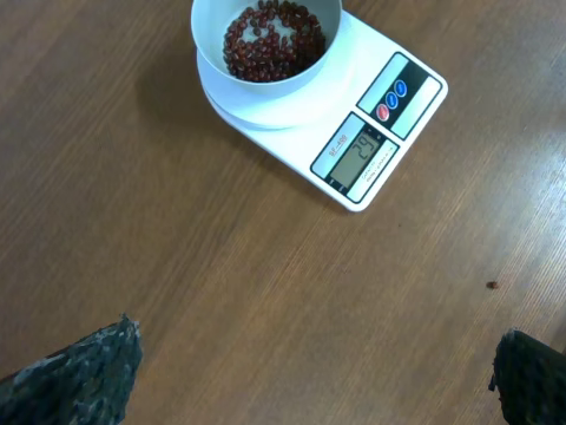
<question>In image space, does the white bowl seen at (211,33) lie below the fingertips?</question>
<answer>No.</answer>
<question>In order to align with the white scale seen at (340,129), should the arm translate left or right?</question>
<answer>Right.</answer>
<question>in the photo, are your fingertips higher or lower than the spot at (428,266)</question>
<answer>Lower.</answer>
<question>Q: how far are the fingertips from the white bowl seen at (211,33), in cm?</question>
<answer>31.2 cm.</answer>
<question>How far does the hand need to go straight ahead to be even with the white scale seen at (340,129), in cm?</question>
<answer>27.6 cm.</answer>
